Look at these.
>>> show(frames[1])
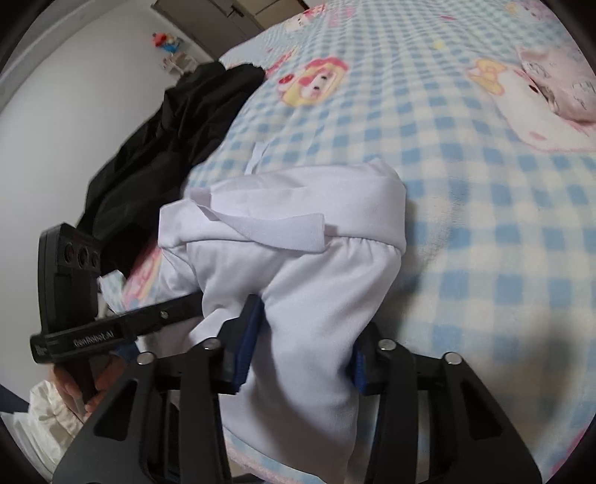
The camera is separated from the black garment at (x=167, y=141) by 35.2 centimetres.
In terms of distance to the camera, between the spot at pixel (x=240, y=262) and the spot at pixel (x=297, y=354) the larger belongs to the spot at pixel (x=240, y=262).
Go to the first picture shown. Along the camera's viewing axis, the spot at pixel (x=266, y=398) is 8.8 centimetres out.
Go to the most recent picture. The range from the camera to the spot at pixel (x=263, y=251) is 11.3 centimetres.
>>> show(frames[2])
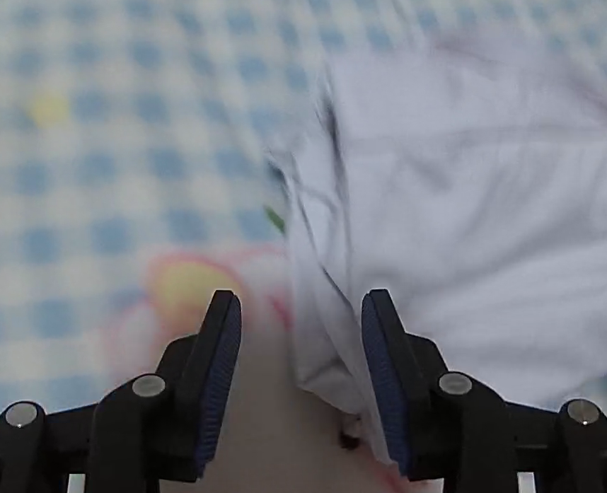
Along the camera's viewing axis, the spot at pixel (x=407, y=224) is 16.2 centimetres out.
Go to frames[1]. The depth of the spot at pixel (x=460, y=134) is 11.3 centimetres.
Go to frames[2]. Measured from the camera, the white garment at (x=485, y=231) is 16.1 centimetres away.
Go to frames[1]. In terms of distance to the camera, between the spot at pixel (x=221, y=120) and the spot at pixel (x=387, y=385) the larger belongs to the spot at pixel (x=221, y=120).
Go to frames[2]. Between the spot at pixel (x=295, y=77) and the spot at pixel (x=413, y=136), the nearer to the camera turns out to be the spot at pixel (x=413, y=136).
